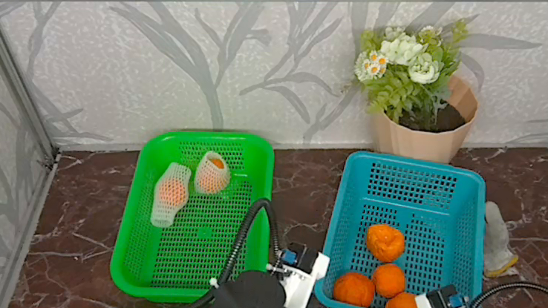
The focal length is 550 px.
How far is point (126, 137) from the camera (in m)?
1.257
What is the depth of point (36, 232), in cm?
109.1
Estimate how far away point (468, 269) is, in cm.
93.6
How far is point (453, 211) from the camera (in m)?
1.088
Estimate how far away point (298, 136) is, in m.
1.253
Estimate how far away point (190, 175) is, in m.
1.118
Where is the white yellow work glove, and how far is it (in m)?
(501, 257), 1.040 m
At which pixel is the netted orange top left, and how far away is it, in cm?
(172, 186), 106.9 cm
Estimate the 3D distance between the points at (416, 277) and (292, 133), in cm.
43.7
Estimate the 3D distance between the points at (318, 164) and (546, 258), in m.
0.495
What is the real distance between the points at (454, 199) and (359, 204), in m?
0.185
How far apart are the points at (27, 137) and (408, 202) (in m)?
0.830
